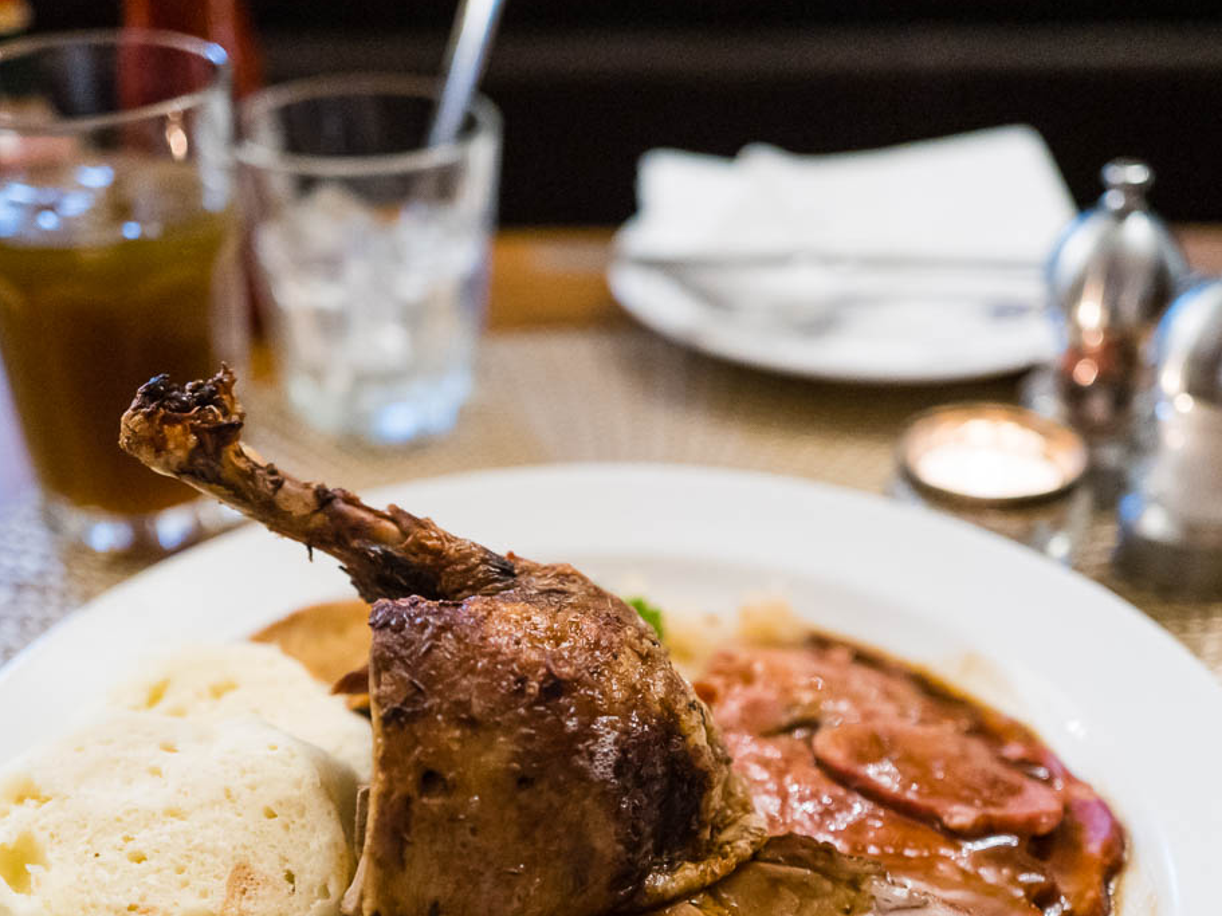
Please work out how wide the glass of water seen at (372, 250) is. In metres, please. Around 0.073 metres
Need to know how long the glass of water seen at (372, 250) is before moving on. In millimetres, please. Around 113 millimetres
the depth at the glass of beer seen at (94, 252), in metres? Around 0.489 metres
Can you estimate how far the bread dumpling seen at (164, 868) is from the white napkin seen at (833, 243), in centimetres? Around 36.7 centimetres
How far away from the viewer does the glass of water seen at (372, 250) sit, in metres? Around 0.559 metres
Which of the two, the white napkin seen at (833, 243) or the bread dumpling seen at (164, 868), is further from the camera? The white napkin
